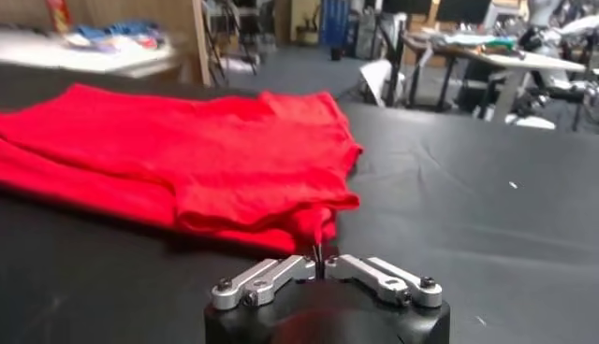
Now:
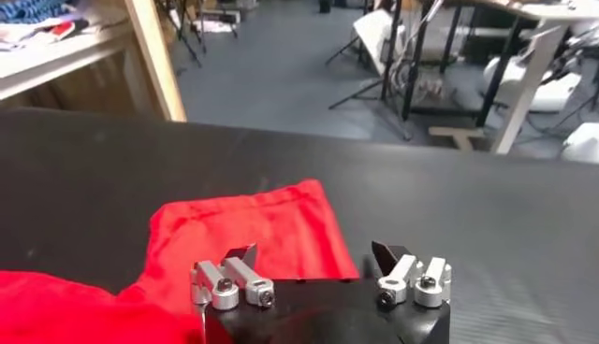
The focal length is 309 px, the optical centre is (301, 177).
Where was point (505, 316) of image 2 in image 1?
[409, 151]
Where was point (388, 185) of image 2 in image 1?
[364, 117]
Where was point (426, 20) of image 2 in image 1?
[419, 65]
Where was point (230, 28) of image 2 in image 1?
[251, 68]
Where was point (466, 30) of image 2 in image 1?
[459, 83]
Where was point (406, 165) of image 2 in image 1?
[376, 112]
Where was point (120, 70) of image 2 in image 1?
[175, 79]
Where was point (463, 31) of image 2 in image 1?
[457, 83]
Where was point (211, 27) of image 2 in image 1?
[233, 66]
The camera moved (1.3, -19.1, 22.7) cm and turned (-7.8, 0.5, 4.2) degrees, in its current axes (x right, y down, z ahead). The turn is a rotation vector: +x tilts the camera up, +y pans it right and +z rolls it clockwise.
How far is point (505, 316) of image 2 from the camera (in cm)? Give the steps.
Same point in image 1: (409, 151)
Lens distortion: small
With the camera's turn undone = (409, 151) rotated by (7.8, -0.5, -4.2) degrees = (405, 100)
Parallax in y = 100 - 316 = -216 px
Pixels from centre = 100 - 177 = -77 px
Depth = (focal length * move down - pixels from centre * move ahead) / parallax = (309 * (-19.1) - (-77) * 22.7) / (-216) = (-5901.9 - (-1747.9)) / (-216) = -4154 / (-216) = 19.2 cm
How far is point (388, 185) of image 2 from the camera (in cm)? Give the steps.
Same point in image 1: (364, 117)
Lens distortion: small
With the camera's turn undone = (364, 117) rotated by (7.8, -0.5, -4.2) degrees = (357, 67)
Parallax in y = 67 - 185 = -118 px
Pixels from centre = 67 - 177 = -110 px
Depth = (focal length * move down - pixels from centre * move ahead) / parallax = (309 * (-19.1) - (-110) * 22.7) / (-118) = (-5901.9 - (-2497)) / (-118) = -3404.9 / (-118) = 28.9 cm
